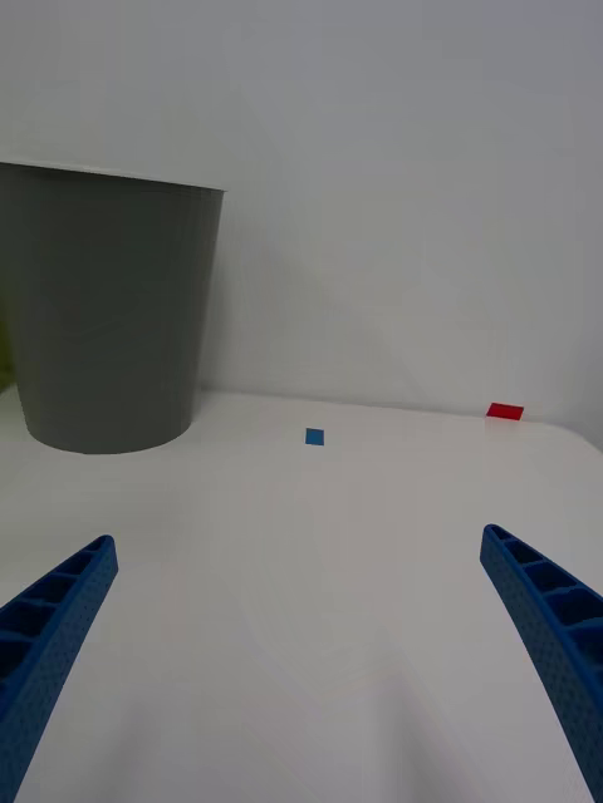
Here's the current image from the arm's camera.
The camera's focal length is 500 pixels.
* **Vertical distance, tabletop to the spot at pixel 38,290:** 14.1 centimeters
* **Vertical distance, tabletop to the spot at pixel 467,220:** 22.9 centimeters
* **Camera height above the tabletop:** 21.7 centimeters
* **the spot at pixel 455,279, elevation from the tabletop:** 16.5 centimeters
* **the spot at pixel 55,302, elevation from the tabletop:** 13.3 centimeters
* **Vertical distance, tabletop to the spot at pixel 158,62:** 33.8 centimeters
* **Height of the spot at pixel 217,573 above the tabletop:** 0.0 centimeters
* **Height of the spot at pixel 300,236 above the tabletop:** 19.1 centimeters
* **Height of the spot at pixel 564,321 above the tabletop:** 13.2 centimeters
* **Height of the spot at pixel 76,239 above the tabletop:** 18.2 centimeters
